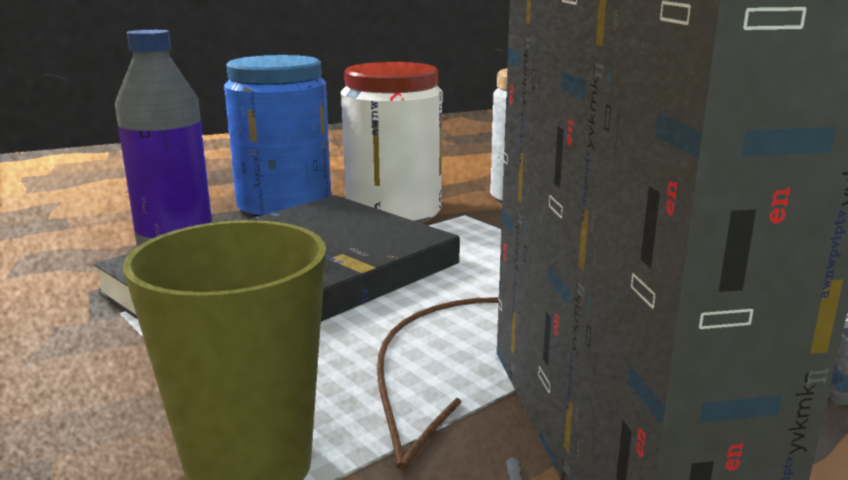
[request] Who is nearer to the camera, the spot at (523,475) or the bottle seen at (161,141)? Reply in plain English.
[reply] Of the spot at (523,475) and the bottle seen at (161,141), the lower depth value goes to the spot at (523,475).
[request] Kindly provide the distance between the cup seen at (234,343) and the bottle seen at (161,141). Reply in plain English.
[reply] The 3D distance between the cup seen at (234,343) and the bottle seen at (161,141) comes to 12.8 in.
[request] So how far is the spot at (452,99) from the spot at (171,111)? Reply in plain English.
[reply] distance from the spot at (452,99) to the spot at (171,111) is roughly 24.0 in
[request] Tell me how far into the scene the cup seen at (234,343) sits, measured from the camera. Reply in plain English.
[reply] The range from the camera to the cup seen at (234,343) is 11.1 in.
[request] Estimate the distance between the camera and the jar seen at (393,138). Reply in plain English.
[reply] The jar seen at (393,138) appears at a camera distance of 24.4 in.
